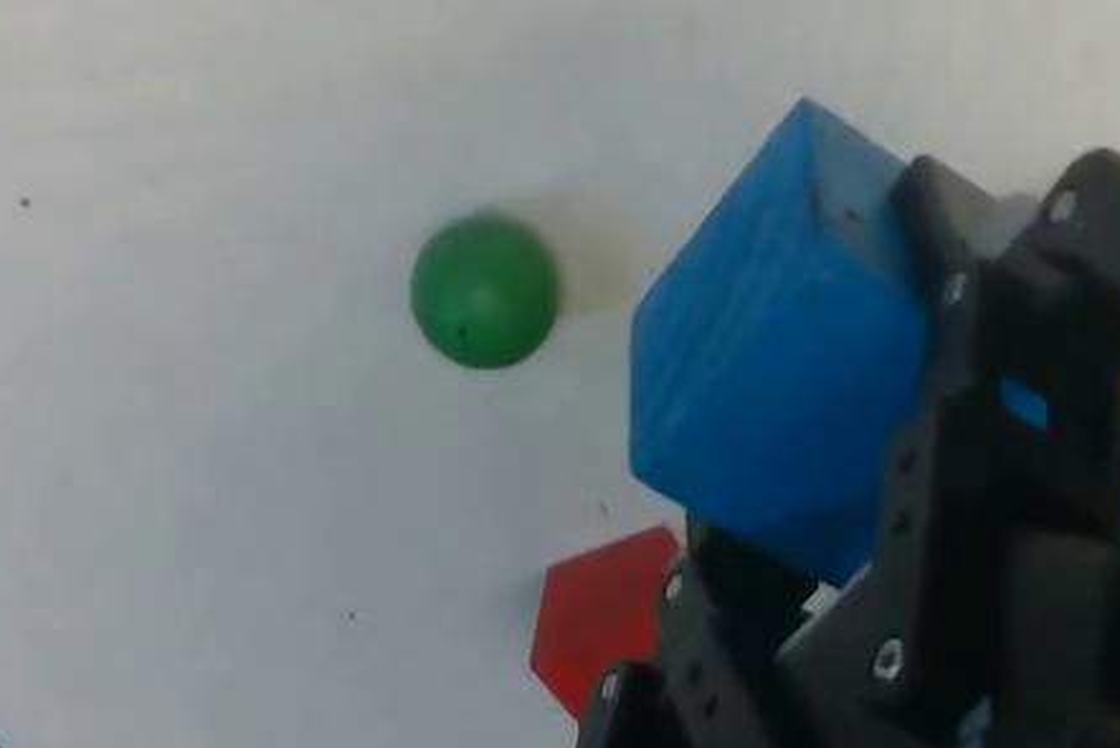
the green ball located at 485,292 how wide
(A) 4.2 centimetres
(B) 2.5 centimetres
(A) 4.2 centimetres
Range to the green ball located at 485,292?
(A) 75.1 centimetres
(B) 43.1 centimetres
(B) 43.1 centimetres
